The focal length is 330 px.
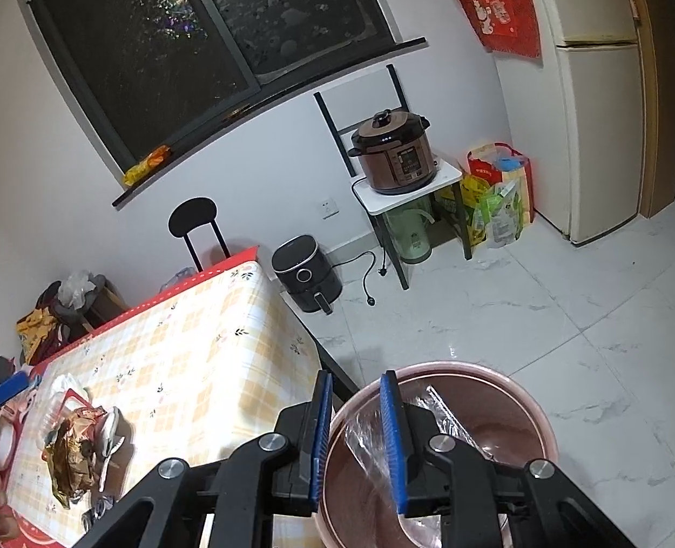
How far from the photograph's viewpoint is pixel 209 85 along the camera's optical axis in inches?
48.53

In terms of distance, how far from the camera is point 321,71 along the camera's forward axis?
1.251 metres

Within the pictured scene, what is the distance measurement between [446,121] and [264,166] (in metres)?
0.867

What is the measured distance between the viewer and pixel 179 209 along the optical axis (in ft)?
3.793

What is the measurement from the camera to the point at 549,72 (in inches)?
31.91

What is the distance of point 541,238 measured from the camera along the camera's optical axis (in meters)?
1.302

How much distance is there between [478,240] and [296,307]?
931mm

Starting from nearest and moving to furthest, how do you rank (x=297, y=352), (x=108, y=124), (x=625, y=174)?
(x=297, y=352) < (x=625, y=174) < (x=108, y=124)

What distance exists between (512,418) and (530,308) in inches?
37.98

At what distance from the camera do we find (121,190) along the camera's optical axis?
4.240ft

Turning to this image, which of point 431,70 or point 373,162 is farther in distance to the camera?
point 431,70

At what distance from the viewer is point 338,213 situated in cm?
161.6

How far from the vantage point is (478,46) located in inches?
46.20

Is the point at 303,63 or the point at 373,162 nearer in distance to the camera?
the point at 373,162

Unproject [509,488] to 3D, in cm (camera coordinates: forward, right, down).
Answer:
(5.9, 4.1, 5.1)

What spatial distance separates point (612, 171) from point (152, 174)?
1955 millimetres

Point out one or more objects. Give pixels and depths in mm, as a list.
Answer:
- pressure cooker [394,151]: 1059 mm
- fridge [596,81]: 726 mm
- air fryer [305,272]: 1452 mm

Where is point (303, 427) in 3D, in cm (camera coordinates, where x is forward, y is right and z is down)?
(8.7, -1.0, 4.3)
